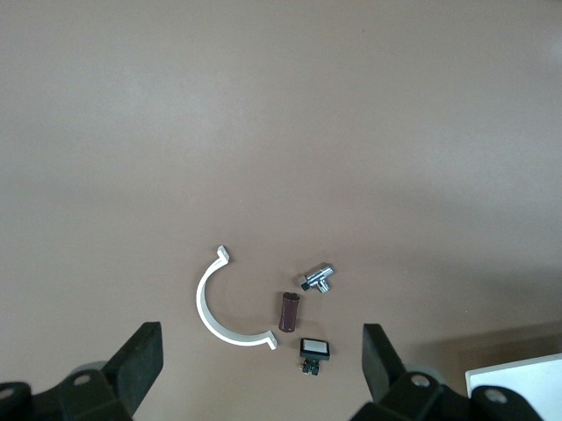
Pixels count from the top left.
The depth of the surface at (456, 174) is 21.2 inches.
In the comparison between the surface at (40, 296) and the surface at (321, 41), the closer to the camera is the surface at (321, 41).
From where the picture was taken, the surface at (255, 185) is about 21.9 inches away.
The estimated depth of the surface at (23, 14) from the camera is 20.7 inches.
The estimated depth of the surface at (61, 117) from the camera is 21.7 inches.
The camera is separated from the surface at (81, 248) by 23.4 inches.
